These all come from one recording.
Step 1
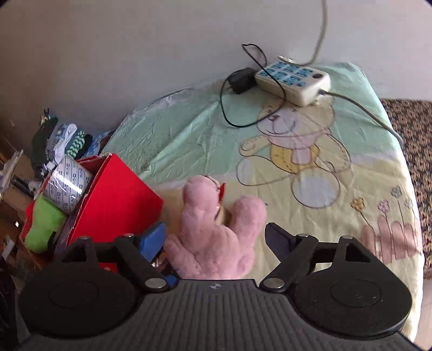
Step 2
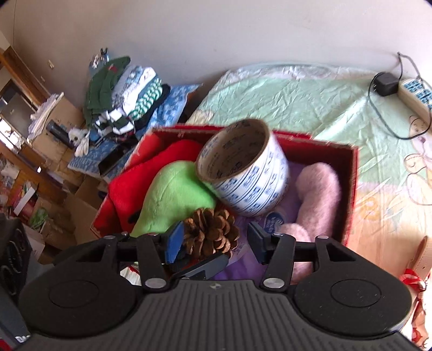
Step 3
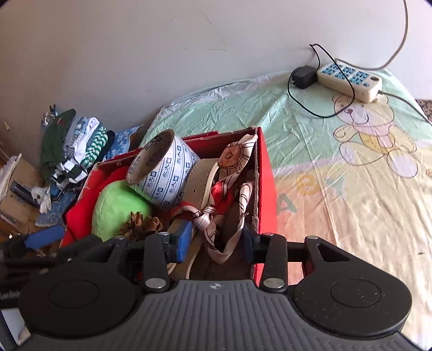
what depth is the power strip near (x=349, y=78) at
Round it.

The camera is separated from the power strip near (x=349, y=78) by 35 centimeters.

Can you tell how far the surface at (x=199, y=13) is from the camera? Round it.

The surface at (x=199, y=13) has a depth from the camera of 40 centimeters.

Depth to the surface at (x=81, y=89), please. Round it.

The camera sees the surface at (x=81, y=89) at a depth of 63 centimeters.

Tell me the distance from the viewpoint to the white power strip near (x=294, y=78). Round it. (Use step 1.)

From the lens, the white power strip near (x=294, y=78) is about 34 centimeters away.

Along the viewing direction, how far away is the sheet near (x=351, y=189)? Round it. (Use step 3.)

The sheet near (x=351, y=189) has a depth from the camera of 25 centimeters.

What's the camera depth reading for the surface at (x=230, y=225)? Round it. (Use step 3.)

The picture puts the surface at (x=230, y=225) at a depth of 16 centimeters.

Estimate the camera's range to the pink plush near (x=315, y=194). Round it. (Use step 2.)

The depth at the pink plush near (x=315, y=194) is 15 centimeters.

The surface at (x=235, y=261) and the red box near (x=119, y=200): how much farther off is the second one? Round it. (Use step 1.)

Measured from the camera, the red box near (x=119, y=200) sits behind the surface at (x=235, y=261) by 6 centimeters.

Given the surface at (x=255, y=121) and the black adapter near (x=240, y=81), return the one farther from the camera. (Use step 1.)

Of the surface at (x=255, y=121) and the black adapter near (x=240, y=81), the more remote from the camera is the black adapter near (x=240, y=81).

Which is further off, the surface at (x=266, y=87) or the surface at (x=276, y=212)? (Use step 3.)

Looking at the surface at (x=266, y=87) and the surface at (x=276, y=212), the one further back is the surface at (x=266, y=87).

